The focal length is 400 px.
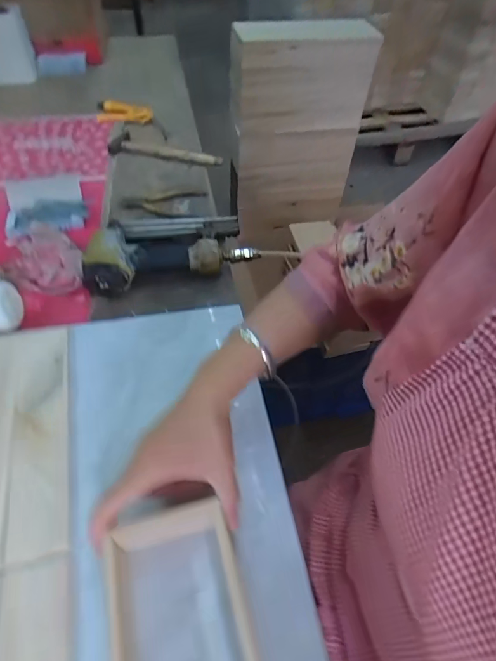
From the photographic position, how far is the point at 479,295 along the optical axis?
22.3cm

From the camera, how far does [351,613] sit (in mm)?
382

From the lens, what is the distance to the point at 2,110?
113.0 centimetres

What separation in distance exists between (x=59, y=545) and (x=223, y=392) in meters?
0.21

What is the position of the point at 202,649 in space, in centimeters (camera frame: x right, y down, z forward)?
(-3.8, 27.0, 33.5)

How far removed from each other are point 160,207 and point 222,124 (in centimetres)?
73.6

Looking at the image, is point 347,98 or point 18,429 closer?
point 18,429

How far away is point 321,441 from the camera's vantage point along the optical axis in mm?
1027

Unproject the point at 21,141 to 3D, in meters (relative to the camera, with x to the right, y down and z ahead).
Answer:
(-0.501, -0.418, 0.875)

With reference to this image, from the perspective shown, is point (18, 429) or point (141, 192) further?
point (141, 192)

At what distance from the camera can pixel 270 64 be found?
75.7cm

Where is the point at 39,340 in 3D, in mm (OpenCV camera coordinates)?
(-264, 13, 500)

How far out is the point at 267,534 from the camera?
398mm

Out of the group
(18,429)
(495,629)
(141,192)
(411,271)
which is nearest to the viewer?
(495,629)

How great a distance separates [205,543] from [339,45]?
88.2 cm

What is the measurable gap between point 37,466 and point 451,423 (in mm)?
391

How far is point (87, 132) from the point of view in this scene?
2.893ft

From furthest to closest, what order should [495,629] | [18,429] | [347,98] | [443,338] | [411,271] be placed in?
[347,98] > [18,429] > [411,271] > [443,338] > [495,629]

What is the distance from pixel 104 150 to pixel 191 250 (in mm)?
481

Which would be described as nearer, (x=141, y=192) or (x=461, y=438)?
(x=461, y=438)

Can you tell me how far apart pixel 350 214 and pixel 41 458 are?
3.213ft

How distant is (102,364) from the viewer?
1.566 feet

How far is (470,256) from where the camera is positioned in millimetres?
227
